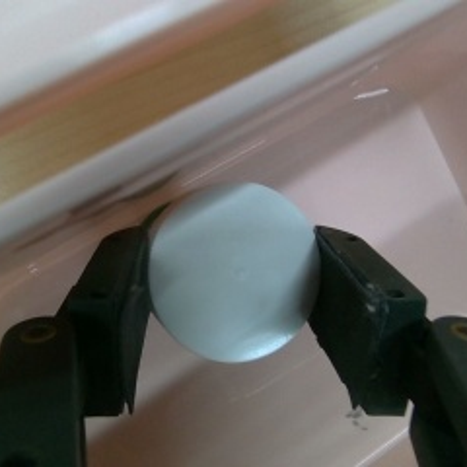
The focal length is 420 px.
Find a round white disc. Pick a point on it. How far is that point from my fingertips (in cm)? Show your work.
Where the fingertips would meet: at (224, 261), depth ≈ 11.4 cm
Round white disc: at (234, 273), depth ≈ 9.3 cm
Forward = object depth - fingertip depth = 9.3 - 11.4 = -2.1 cm
Right of the fingertips ≈ 0.0 cm
Down from the fingertips ≈ 0.1 cm
Total distance = √(forward² + right² + down²) = √((-2.1)² + 0.0² + 0.1²) = 2.1 cm
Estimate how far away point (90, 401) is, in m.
0.08
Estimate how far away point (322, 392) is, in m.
0.18
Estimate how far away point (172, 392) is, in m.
0.17
